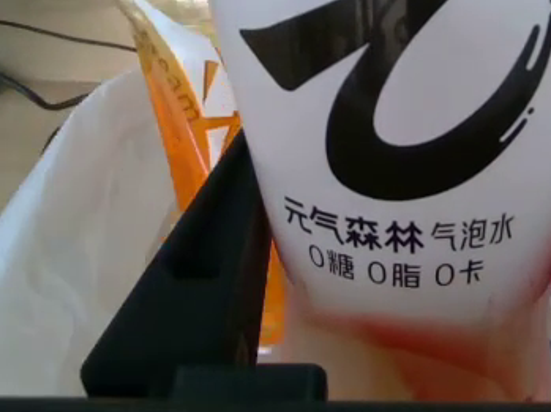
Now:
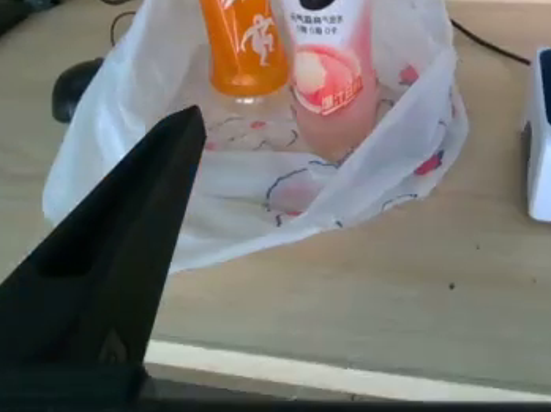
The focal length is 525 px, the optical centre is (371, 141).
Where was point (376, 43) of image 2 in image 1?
hidden
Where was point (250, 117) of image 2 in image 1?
hidden
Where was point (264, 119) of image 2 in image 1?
hidden
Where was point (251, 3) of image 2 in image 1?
hidden
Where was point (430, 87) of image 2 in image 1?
out of view
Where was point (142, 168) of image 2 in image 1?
on the gripper
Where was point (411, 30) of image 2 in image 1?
out of view
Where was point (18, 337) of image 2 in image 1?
on the gripper
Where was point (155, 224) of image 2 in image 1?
on the gripper
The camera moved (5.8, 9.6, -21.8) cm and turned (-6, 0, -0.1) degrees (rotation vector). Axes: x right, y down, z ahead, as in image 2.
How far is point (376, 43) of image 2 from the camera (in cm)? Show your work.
Same point in image 1: hidden, so can't triangulate
Depth ≈ 49.6 cm
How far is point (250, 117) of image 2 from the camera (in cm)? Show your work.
Same point in image 1: hidden, so can't triangulate
Depth ≈ 44.6 cm
